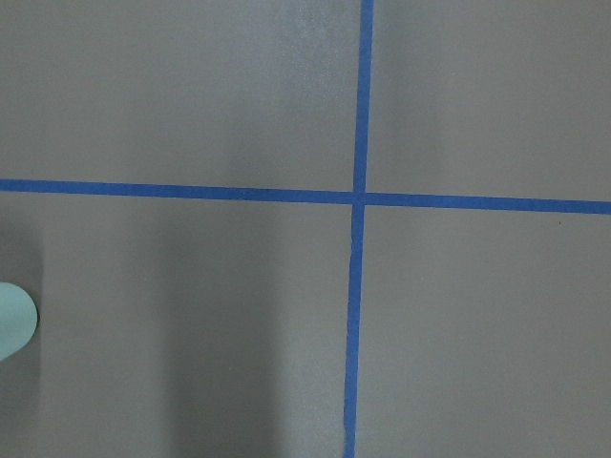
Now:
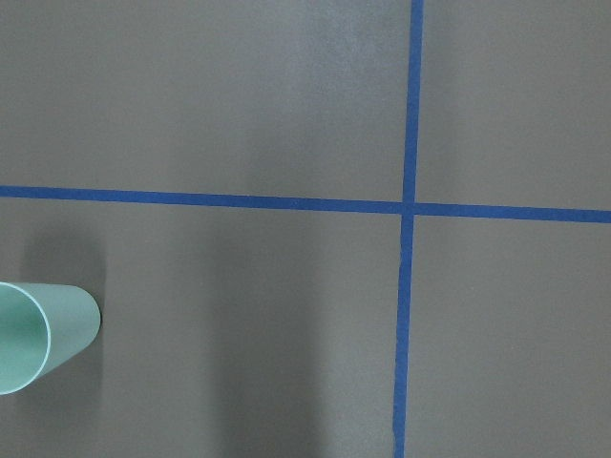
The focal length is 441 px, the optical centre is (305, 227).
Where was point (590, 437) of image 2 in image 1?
[538, 424]
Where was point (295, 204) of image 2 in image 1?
[243, 195]
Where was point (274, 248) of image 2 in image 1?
[222, 240]
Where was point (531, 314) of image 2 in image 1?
[480, 304]
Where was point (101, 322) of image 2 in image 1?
[38, 320]
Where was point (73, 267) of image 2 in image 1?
[8, 262]
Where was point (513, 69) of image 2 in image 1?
[463, 57]
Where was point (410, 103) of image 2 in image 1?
[360, 91]
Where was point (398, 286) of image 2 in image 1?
[349, 278]
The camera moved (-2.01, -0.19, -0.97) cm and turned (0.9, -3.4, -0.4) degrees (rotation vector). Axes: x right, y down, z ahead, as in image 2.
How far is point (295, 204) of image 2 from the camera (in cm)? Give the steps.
Match in image 1: (243, 195)
Lens distortion: small
With the camera's turn undone = (243, 195) rotated by (-0.9, 3.4, 0.4) degrees = (270, 202)
Parallax in x = 270 - 295 = -25 px
Pixels from centre = 270 - 305 = -35 px
Depth = (focal length * move right - pixels from centre * move ahead) / parallax = (441 * (-2.01) - (-35) * (-0.97)) / (-25) = (-886.41 - 33.95) / (-25) = -920.36 / (-25) = 36.8 cm
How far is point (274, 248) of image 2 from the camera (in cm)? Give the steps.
Match in image 1: (222, 240)
Lens distortion: small
With the camera's turn undone = (222, 240) rotated by (-0.9, 3.4, 0.4) degrees = (249, 246)
Parallax in x = 249 - 274 = -25 px
Pixels from centre = 249 - 305 = -56 px
Depth = (focal length * move right - pixels from centre * move ahead) / parallax = (441 * (-2.01) - (-56) * (-0.97)) / (-25) = (-886.41 - 54.32) / (-25) = -940.73 / (-25) = 37.6 cm
